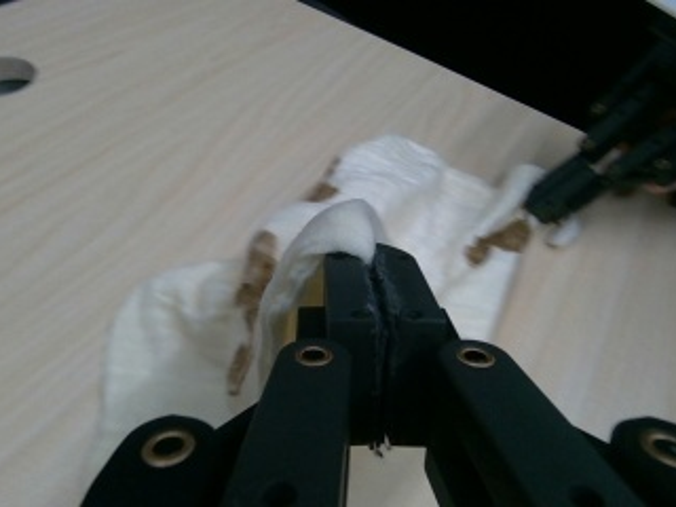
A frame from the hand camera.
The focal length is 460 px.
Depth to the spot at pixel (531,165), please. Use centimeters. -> I'd say 32.7 cm.
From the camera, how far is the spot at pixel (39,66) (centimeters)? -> Close to 32.1 cm.
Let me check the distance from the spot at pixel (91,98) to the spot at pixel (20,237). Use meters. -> Around 0.123 m, point to point.
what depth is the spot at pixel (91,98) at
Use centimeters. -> Approximately 30.8 cm.
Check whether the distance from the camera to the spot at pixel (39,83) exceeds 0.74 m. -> no
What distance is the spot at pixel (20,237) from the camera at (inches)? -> Roughly 9.2 in from the viewpoint.
